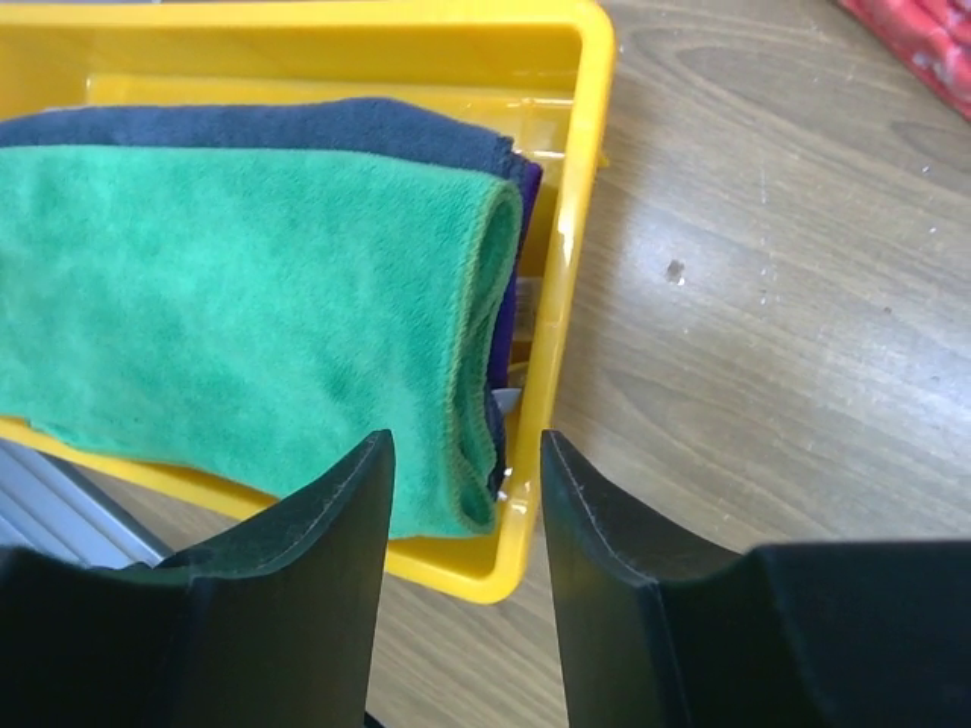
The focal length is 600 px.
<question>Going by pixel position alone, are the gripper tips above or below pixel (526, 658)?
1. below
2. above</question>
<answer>2.</answer>
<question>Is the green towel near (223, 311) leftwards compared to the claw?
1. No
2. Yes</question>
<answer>2.</answer>
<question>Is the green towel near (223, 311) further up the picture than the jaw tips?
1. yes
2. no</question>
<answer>1.</answer>
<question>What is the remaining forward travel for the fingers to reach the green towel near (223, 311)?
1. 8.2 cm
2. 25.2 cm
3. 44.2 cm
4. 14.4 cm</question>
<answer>1.</answer>
